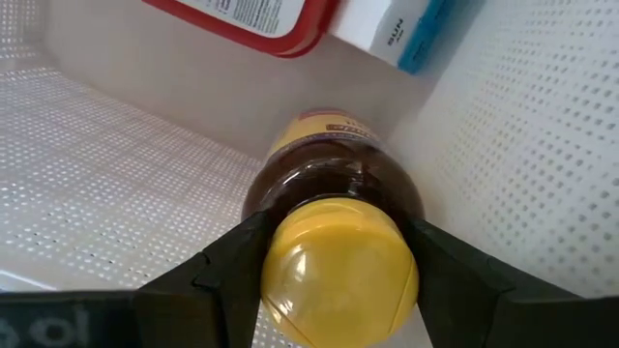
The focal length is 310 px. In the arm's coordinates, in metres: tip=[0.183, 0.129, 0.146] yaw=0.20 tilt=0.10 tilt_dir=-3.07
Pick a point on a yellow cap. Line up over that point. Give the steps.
Yellow cap: pixel (333, 209)
Spot straight below the gripper: (340, 231)
Error right in the picture ≈ -0.001 m
Error up in the picture ≈ 0.019 m
Picture right, in the arm's axes = (cos(yaw), sin(yaw)) = (cos(0.20), sin(0.20)) = (0.980, 0.199)
Picture up, in the arm's axes = (-sin(yaw), cos(yaw)) = (-0.199, 0.980)
Move = error right * picture right + error up * picture up = -0.001 * (0.980, 0.199) + 0.019 * (-0.199, 0.980) = (-0.005, 0.018) m
Goal = tip + move = (0.183, 0.129) + (-0.005, 0.018) = (0.178, 0.147) m
Length of the move = sqrt((-0.005)^2 + 0.018^2) = 0.019 m
Lined up before moving (within 0.02 m)? 0.019 < 0.02, so yes
